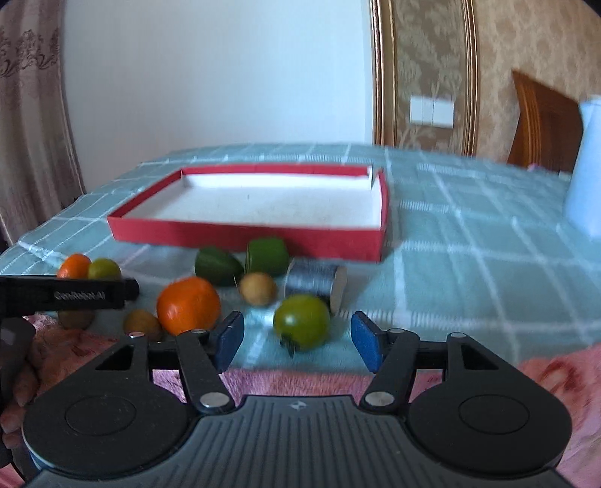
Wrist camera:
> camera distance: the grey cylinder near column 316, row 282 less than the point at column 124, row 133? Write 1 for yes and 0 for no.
1
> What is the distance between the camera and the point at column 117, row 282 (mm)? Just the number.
149
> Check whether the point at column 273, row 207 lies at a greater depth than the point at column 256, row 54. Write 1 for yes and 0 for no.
0
